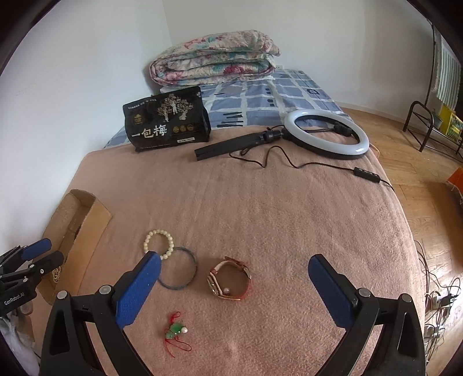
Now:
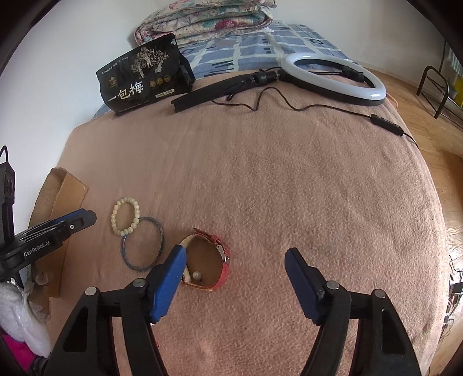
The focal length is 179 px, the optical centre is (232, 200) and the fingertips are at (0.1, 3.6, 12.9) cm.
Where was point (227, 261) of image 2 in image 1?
[250, 279]
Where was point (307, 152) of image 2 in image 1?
[303, 202]
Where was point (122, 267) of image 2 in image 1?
[157, 287]
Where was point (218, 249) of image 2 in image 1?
[245, 270]
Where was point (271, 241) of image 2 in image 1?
[279, 266]
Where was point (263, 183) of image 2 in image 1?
[272, 226]
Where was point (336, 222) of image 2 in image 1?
[323, 251]
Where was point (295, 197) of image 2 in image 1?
[295, 235]
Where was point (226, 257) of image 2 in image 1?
[250, 276]
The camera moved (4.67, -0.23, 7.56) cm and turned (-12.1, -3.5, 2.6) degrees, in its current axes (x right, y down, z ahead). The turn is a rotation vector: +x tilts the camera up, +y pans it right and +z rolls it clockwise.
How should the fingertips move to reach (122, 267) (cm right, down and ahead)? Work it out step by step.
Match in image 1: (157, 287)
Lens distortion: too large to triangulate
Estimated depth ~ 18.8 cm
Right of the camera ~ -14.4 cm
Down from the camera ~ 8.7 cm
Offset = (right, down, depth) - fingertips = (-14.4, 8.7, 18.8) - (0.1, 3.6, 12.9) = (-14.5, 5.1, 5.9) cm
Would closing now pinch that exact spot? no
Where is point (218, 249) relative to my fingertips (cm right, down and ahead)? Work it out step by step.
Match in image 1: (245, 270)
Lens distortion: small
Without the rotation = (245, 270) rotated by (12.1, 3.5, -2.6) degrees = (257, 229)
Disparity in x = 257 - 218 = 39 px
Pixels from centre = 257 - 232 = 25 px
Depth = (focal length * move right - pixels from centre * move ahead) / disparity = (179 * 4.67 - 25 * 7.56) / 39 = (835.93 - 189) / 39 = 646.93 / 39 = 16.6 cm
Right of the camera = (x - centre x) * depth / focal length = (218 - 232) * 16.6 / 179 = -1.3 cm
Down from the camera = (y - centre y) * depth / focal length = (249 - 200) * 16.6 / 179 = 4.5 cm
Offset = (right, down, depth) - fingertips = (-1.3, 4.5, 16.6) - (0.1, 3.6, 12.9) = (-1.4, 0.9, 3.7) cm
Would closing now pinch that exact spot? no
